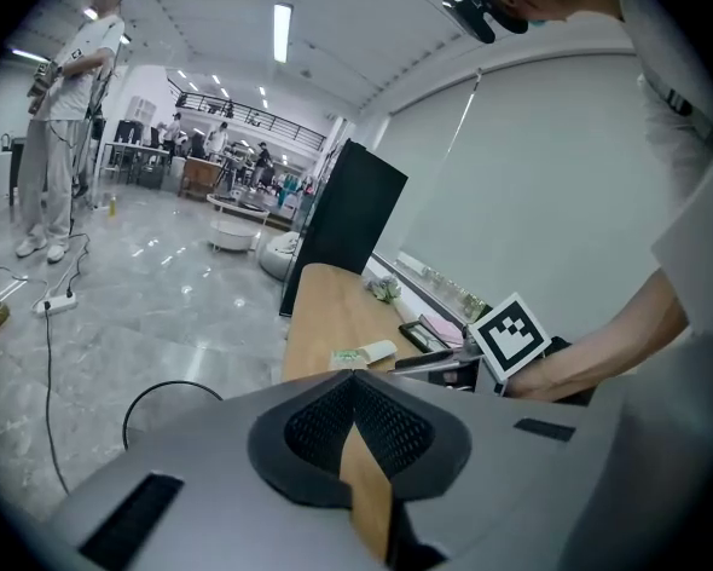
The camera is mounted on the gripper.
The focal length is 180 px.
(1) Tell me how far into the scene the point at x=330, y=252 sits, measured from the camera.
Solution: 98.3 centimetres
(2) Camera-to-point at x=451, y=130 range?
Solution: 118.7 centimetres
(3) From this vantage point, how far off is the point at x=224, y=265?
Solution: 127.6 centimetres
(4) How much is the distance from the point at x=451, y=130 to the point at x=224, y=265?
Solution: 223.6 centimetres
